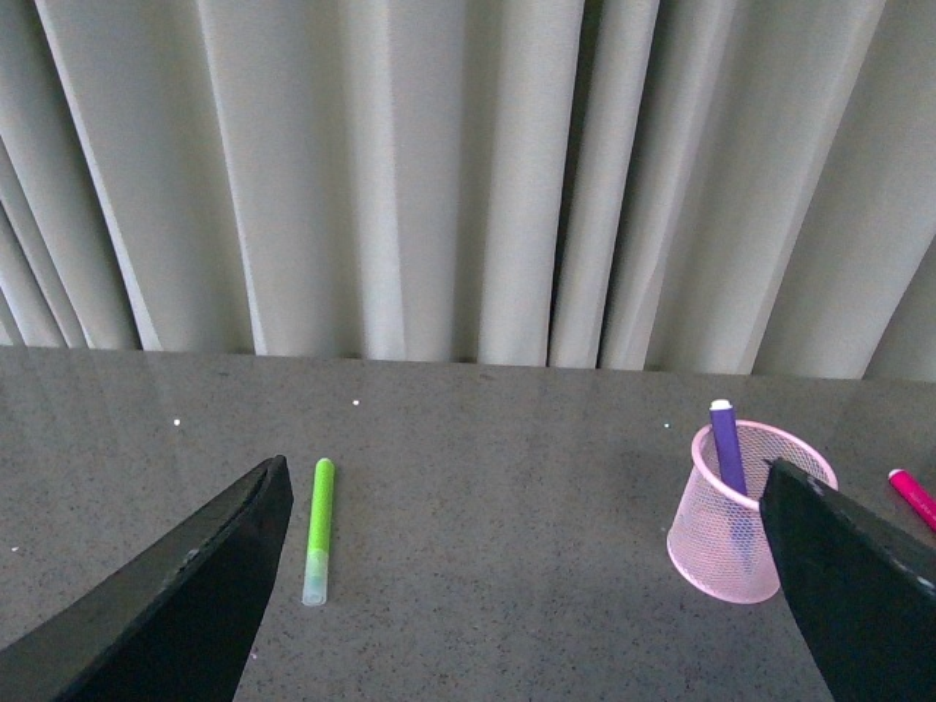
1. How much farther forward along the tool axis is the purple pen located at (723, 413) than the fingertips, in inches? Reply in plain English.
The fingertips would draw even with the purple pen located at (723, 413) after a forward move of 9.8 inches.
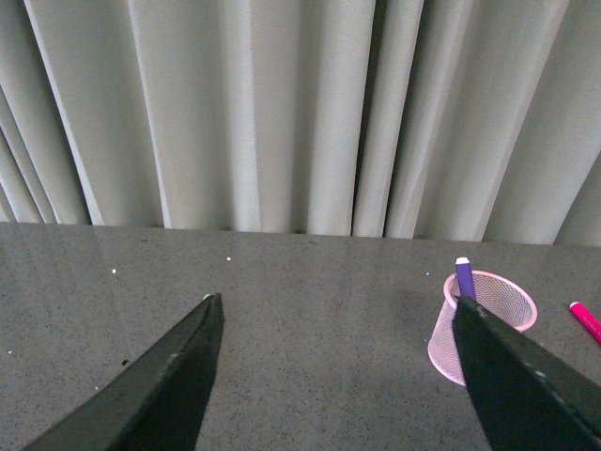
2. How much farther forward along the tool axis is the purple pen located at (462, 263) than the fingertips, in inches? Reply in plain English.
The fingertips would draw even with the purple pen located at (462, 263) after a forward move of 9.8 inches.
